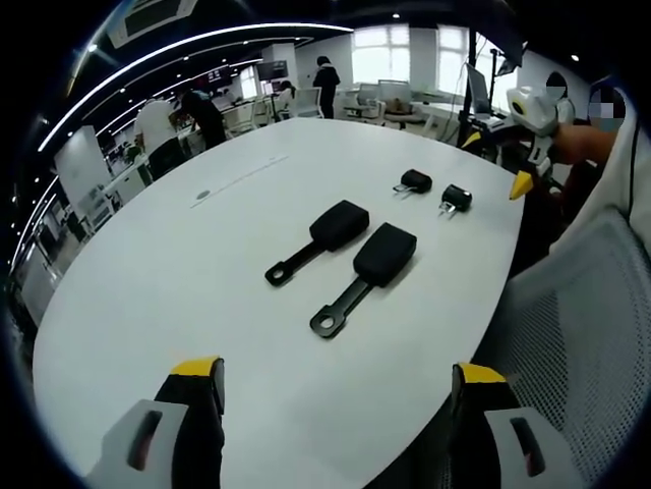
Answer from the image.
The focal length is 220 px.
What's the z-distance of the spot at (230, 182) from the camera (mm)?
427 millimeters
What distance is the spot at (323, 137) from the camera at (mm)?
606 millimeters
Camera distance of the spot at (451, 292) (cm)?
22.0 centimeters
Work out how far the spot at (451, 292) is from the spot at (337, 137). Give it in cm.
58.1 centimeters
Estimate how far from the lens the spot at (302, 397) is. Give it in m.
0.157 meters
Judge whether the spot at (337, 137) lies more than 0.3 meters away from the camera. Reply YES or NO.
YES
